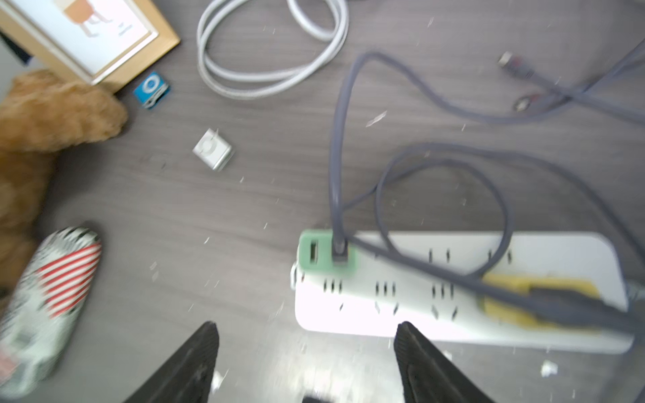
Is point (390, 288) at a shallower depth than point (211, 286)? (yes/no)
Yes.

From the camera's viewpoint, is the power strip at (349, 313) closer in than point (61, 350)? (yes/no)
Yes.

Camera-to-point (244, 24) range, in millimeters?
292 millimetres.

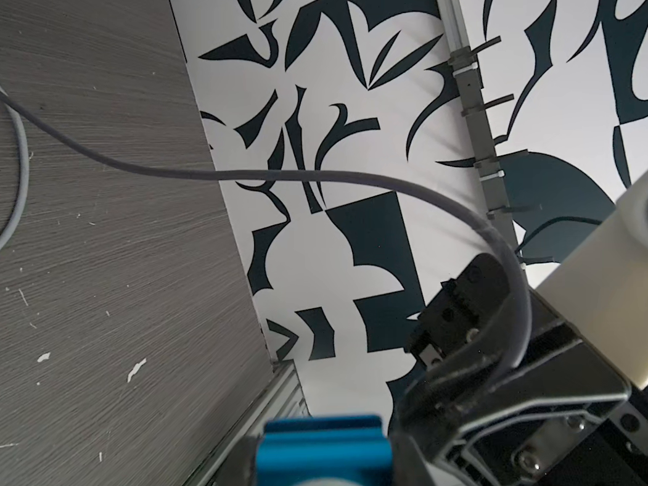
Is point (6, 62) at a shallower depth than point (533, 187)? (yes/no)
Yes.

From the camera's viewpoint, is point (518, 163) closer in than point (262, 475)? (yes/no)
No.

Camera-to-point (456, 317) range, in millimeters?
192 millimetres.

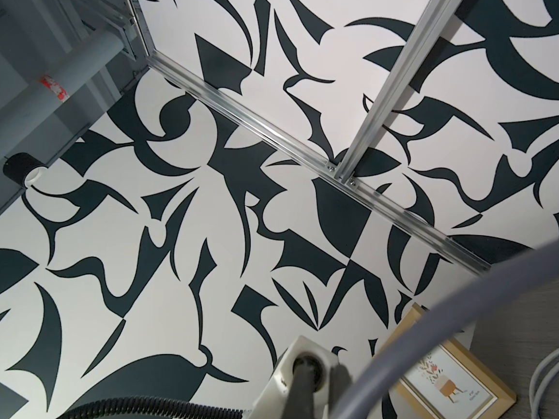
From the camera's viewpoint, is point (233, 56) closer in than point (527, 187)? (yes/no)
No.

Camera-to-point (271, 275) range, in millimeters?
706 millimetres.

